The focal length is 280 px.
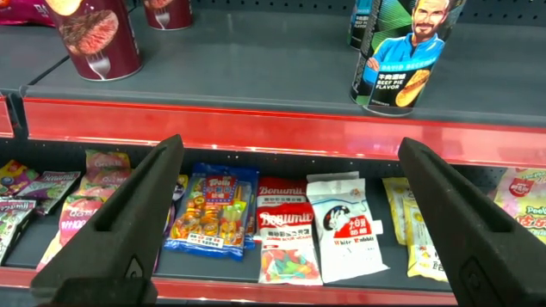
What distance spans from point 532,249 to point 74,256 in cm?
11.7

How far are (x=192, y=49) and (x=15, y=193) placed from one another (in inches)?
27.79

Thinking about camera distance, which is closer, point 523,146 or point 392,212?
point 523,146

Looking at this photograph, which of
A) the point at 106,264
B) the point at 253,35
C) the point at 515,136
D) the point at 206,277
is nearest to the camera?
the point at 106,264

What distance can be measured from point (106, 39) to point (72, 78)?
6.5cm

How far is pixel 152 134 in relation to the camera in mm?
269

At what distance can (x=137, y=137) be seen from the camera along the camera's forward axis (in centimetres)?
27.1

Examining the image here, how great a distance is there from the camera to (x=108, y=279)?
0.207 feet

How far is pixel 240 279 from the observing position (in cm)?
54.6

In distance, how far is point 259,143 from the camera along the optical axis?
26.3 centimetres

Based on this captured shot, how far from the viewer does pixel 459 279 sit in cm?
8.6

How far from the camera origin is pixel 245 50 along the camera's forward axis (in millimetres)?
361

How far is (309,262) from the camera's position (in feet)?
1.833

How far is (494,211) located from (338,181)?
57.0 centimetres

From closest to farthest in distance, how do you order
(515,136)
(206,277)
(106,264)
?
(106,264)
(515,136)
(206,277)

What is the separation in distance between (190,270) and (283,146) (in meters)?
0.408

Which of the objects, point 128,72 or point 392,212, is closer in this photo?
point 128,72

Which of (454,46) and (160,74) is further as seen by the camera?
(454,46)

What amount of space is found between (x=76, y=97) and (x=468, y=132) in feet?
1.219

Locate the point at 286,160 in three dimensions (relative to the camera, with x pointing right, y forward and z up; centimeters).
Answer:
(3.2, 69.9, -1.7)

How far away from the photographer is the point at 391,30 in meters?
0.223

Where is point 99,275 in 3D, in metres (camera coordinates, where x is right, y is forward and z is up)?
(-0.041, 0.065, -0.029)

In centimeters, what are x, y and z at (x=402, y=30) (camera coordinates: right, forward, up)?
(9.9, 21.8, 9.5)
